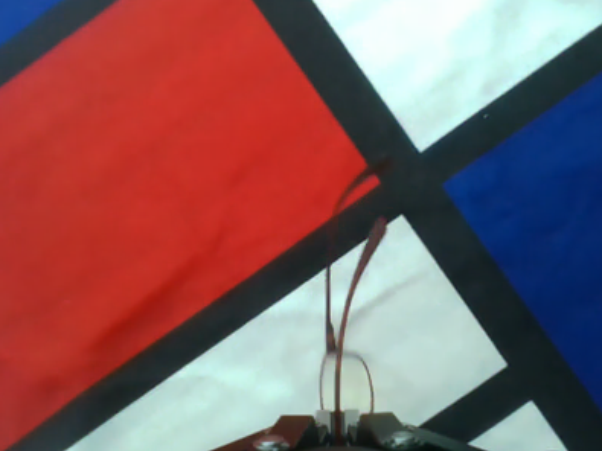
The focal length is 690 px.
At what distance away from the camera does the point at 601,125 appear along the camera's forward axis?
0.382m

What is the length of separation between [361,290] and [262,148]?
103 mm

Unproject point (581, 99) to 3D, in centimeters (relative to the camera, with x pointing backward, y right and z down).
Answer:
(-38.5, 16.0, -7.2)

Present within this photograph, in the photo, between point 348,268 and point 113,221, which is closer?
point 348,268

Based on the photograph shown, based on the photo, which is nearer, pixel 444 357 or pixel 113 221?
pixel 444 357

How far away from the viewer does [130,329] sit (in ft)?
1.365

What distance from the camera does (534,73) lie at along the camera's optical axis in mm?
390

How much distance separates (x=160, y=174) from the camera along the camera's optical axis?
16.62 inches

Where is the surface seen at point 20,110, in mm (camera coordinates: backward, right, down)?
(-440, -172, -71)

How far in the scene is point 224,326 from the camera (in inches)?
16.01

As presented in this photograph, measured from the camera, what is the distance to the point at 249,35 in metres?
0.421

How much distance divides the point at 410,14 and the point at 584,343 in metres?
0.214

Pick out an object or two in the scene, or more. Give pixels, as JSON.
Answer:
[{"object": "glasses", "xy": [339, 349]}]

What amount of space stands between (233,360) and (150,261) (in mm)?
78

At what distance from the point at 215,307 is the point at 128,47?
0.168 metres

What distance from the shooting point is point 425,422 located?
1.252 feet

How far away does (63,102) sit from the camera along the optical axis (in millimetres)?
436

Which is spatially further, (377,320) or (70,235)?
(70,235)
